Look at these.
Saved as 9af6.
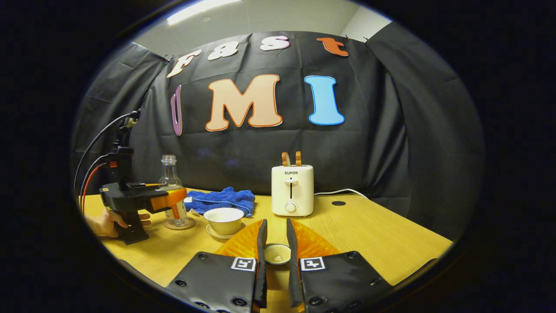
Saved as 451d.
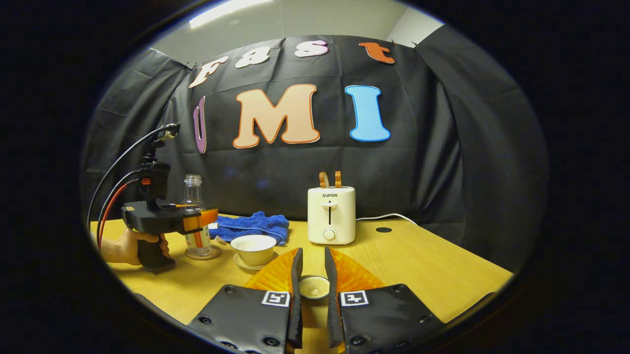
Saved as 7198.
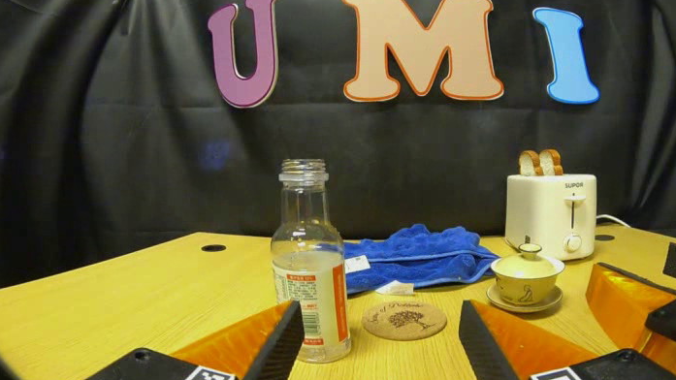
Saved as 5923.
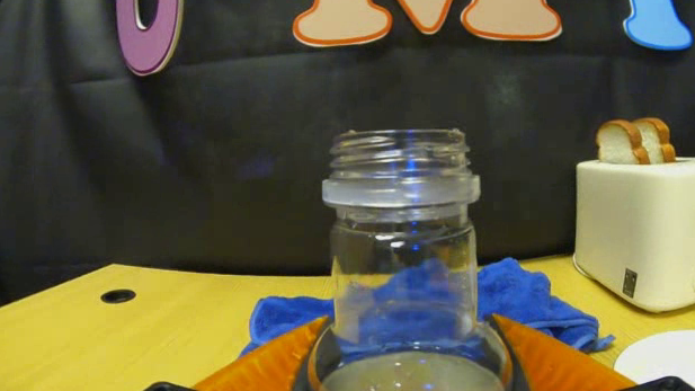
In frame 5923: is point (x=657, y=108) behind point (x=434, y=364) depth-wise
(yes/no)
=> Yes
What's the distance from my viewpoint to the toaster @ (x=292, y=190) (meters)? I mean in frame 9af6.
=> 0.381 m
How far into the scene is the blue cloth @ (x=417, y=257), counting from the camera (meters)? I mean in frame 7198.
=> 0.422 m
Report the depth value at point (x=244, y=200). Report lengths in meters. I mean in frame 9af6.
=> 0.449 m
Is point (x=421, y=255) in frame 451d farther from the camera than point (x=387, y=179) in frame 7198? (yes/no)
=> No
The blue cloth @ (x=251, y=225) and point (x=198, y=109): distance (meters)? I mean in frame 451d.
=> 0.755 m
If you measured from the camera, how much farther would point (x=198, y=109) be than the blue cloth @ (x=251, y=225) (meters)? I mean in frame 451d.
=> 0.174 m
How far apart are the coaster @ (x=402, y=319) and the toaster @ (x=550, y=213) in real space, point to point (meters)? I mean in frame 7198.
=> 0.296 m
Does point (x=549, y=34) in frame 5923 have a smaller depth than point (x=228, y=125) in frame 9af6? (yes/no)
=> Yes
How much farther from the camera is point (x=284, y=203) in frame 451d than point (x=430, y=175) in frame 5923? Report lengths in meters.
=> 0.572 m
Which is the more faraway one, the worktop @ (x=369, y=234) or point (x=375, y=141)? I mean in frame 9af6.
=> Point (x=375, y=141)
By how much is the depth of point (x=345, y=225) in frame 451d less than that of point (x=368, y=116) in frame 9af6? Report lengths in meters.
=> 0.159 m
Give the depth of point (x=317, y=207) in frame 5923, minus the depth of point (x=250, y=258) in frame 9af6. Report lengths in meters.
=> 0.412 m
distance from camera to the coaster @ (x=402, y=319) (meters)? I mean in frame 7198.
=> 0.311 m
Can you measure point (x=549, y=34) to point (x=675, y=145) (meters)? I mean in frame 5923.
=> 0.290 m
